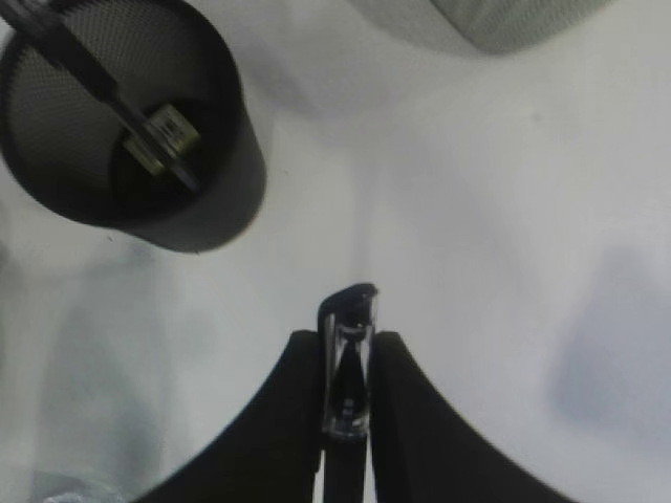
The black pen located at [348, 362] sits 0.107 m from the camera.
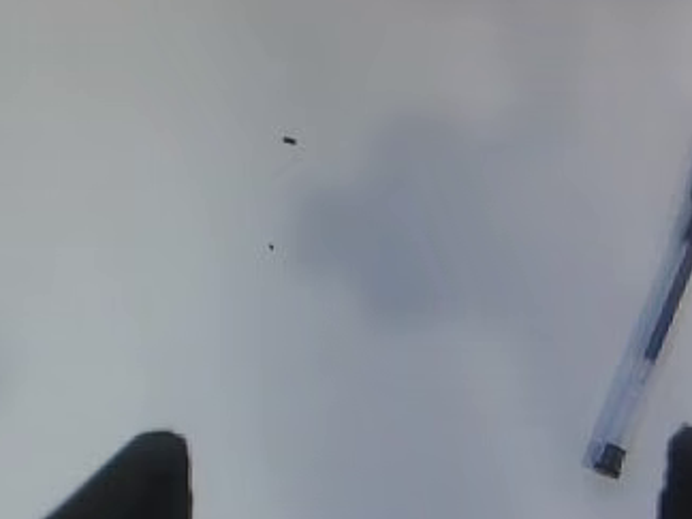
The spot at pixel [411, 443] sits 0.323 m from the camera.
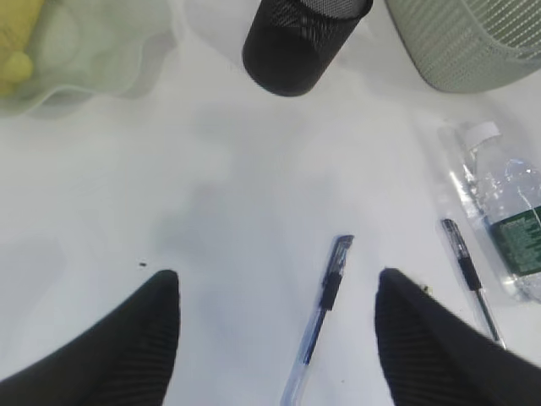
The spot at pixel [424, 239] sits 0.384 m from the camera.
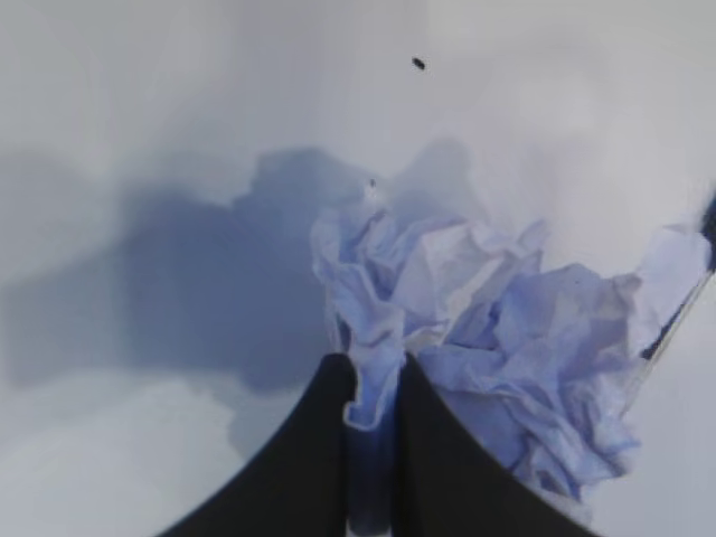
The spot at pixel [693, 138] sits 0.207 m from the camera.
